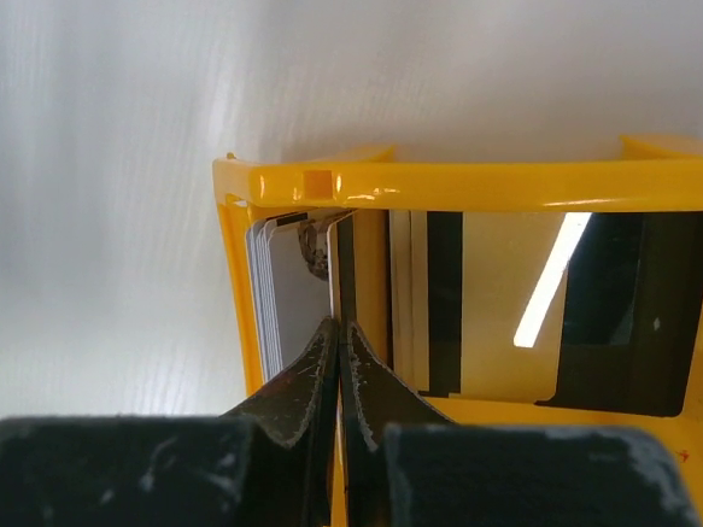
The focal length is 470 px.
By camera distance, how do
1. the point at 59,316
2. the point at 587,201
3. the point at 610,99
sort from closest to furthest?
the point at 587,201, the point at 610,99, the point at 59,316

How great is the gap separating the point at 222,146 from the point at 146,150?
0.037 m

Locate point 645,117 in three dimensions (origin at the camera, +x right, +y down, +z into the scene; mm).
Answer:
(99, -49, 158)

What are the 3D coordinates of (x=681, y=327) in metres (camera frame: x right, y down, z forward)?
(0.119, 0.023, 0.168)

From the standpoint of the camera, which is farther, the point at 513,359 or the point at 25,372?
the point at 25,372

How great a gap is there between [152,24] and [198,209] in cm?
7.6

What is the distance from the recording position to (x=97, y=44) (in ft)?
0.648

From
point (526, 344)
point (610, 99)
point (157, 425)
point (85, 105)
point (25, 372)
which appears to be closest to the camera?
point (157, 425)

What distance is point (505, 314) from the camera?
0.184 metres

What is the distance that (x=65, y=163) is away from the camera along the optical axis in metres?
0.220

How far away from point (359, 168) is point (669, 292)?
0.429ft

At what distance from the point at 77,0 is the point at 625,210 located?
21.9 cm

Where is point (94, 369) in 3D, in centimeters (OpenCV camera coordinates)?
(-14.1, 5.8, 25.8)

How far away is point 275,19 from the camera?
17.7cm

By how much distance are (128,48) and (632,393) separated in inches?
9.63

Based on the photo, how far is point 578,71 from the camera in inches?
6.25

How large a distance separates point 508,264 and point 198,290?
0.460ft

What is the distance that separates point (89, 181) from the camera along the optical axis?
220 millimetres

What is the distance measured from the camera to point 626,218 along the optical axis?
0.163 metres

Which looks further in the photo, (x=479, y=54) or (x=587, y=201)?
(x=479, y=54)

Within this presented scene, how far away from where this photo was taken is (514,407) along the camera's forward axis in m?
0.192

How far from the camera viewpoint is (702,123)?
155 mm

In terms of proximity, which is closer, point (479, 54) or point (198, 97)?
point (479, 54)
